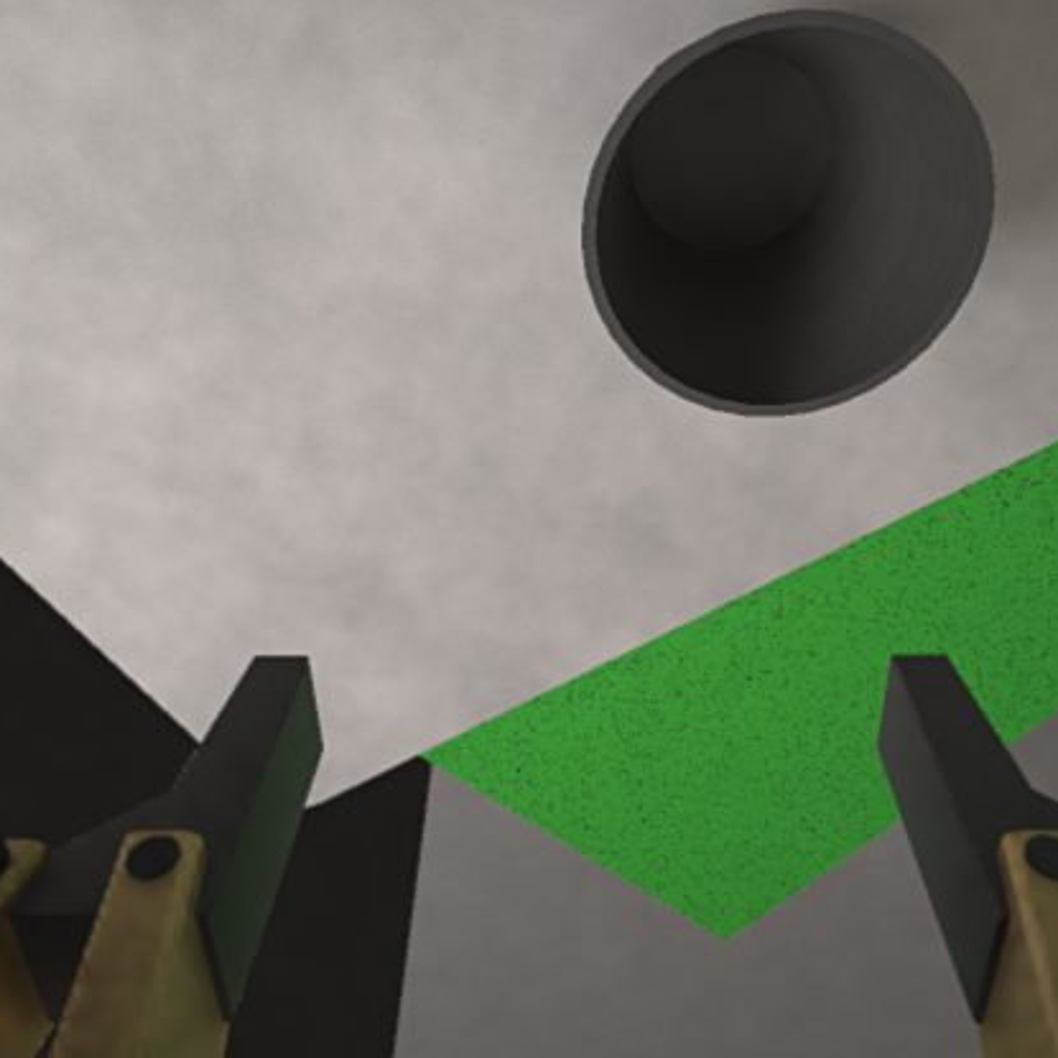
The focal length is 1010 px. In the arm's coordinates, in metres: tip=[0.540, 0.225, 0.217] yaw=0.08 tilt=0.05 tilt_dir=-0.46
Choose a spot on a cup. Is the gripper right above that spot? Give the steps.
Cup: pixel (789, 212)
Spot straight below the gripper: (567, 225)
Gap right in the picture ≈ 0.064 m
Gap up in the picture ≈ 0.004 m
Picture right, in the arm's axes = (cos(yaw), sin(yaw)) = (cos(0.08), sin(0.08)) = (0.997, 0.080)
Picture up, in the arm's axes = (-sin(yaw), cos(yaw)) = (-0.080, 0.997)
Move = gap right × picture right + gap up × picture up = 0.064 × (0.997, 0.080) + 0.004 × (-0.080, 0.997) = (0.063, 0.009) m
New position = tip + move = (0.540, 0.225) + (0.063, 0.009) = (0.603, 0.234) m
Length of the move = √(0.063² + 0.009²) = 0.064 m
Lined up (within 0.02 m)? 0.064 ≥ 0.02, so no
